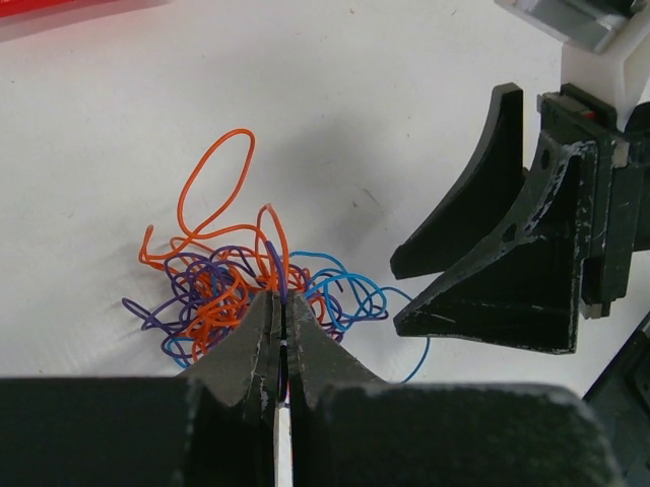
[INFO] the point at 253,102 depth (from camera) (millimetres): 301
[INFO] closest between the point at 529,432 and the point at 351,148: point at 529,432
[INFO] camera range to the point at 540,421 (millimetres): 33
[INFO] the point at 604,46 depth from viewpoint (millimetres): 170
[INFO] d(the point at 529,432, the point at 351,148) (millimetres): 309
[INFO] true distance the point at 253,102 to the point at 604,46 (millimetres): 202
